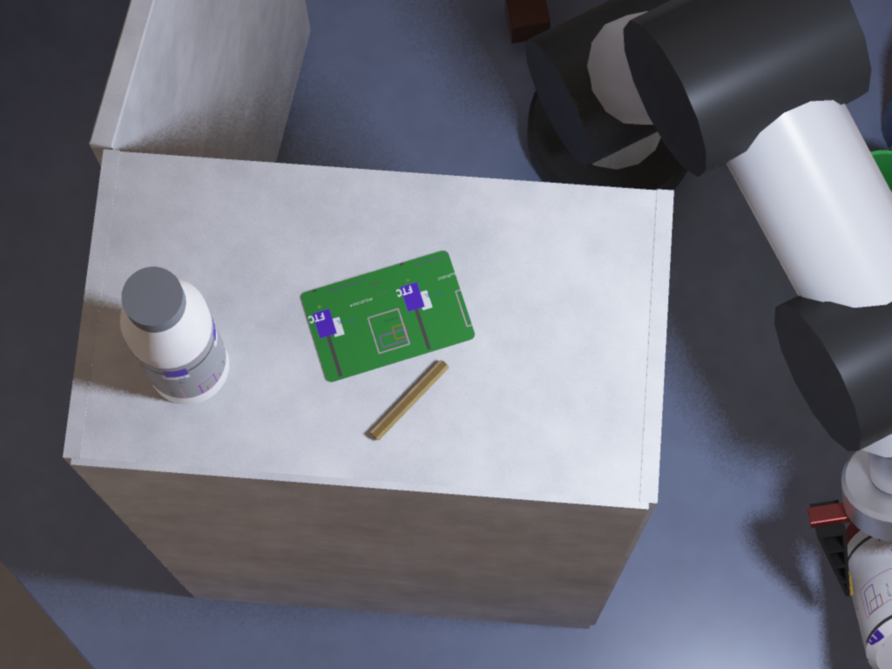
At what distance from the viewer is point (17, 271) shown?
5.525ft

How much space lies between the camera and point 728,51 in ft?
4.029

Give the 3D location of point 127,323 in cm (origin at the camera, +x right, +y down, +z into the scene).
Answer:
(-15.9, -0.5, 100.5)

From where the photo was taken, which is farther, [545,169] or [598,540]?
[545,169]

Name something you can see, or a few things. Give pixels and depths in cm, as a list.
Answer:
- cube (526,18): 170.5 cm
- bottle (172,336): 100.0 cm

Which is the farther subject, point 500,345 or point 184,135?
point 184,135

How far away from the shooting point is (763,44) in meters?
1.230

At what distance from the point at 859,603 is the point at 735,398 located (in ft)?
0.770

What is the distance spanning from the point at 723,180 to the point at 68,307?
55.9 cm

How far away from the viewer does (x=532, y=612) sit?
1.535 meters

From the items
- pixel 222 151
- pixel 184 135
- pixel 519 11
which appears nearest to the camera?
pixel 184 135

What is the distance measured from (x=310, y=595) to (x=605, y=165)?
1.412 feet

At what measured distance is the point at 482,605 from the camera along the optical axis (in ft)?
4.985

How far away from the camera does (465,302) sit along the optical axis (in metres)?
1.120

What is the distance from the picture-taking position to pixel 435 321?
1.116 metres

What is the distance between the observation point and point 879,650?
1449mm

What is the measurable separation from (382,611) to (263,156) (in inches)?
14.96

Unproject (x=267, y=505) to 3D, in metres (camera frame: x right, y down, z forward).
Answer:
(-0.104, 0.100, 1.173)
